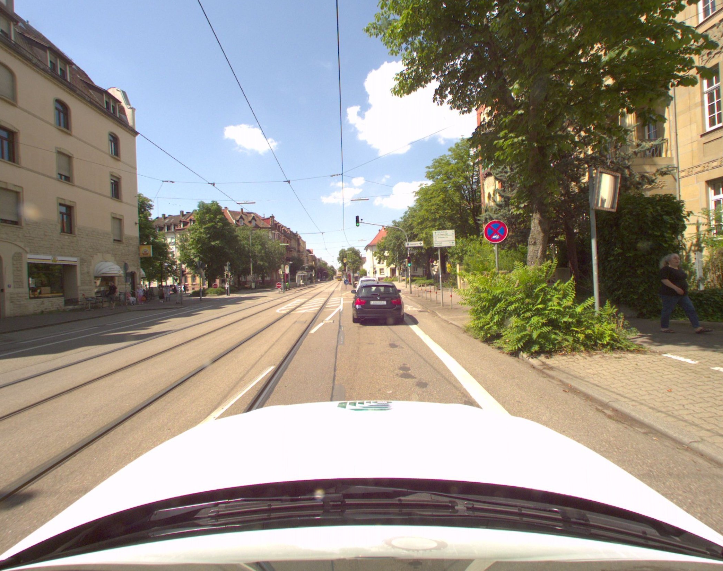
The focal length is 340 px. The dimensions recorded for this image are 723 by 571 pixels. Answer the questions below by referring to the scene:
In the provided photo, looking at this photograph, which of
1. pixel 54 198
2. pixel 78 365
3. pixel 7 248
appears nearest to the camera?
pixel 78 365

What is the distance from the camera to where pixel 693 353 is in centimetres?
552

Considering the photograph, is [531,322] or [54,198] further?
[54,198]

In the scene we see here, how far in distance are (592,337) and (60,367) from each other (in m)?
10.3

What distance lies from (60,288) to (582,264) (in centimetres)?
3117

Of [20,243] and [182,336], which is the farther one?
[20,243]

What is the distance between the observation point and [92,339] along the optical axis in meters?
11.1

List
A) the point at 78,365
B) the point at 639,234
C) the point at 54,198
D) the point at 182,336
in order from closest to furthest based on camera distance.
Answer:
the point at 78,365 → the point at 639,234 → the point at 182,336 → the point at 54,198

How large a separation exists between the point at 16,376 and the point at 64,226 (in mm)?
22231

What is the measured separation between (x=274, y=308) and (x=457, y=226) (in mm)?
22937

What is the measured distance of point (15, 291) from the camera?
61.2 ft

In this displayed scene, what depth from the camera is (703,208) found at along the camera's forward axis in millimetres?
11437

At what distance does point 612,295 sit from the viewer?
30.9 feet

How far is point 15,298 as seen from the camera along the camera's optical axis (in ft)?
61.1

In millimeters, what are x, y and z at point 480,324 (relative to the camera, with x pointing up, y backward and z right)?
(-869, -7780, 2749)

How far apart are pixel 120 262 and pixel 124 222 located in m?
3.44

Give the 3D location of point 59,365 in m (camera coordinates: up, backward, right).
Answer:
(-1.63, -7.05, -6.30)

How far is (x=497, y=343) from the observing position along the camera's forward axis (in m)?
7.25

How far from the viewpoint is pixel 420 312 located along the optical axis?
15.0 metres

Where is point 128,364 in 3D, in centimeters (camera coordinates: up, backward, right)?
(-155, -678, -467)

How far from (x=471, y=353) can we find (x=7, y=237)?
81.2ft

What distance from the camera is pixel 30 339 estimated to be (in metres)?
12.6

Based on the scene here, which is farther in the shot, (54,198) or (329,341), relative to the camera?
(54,198)
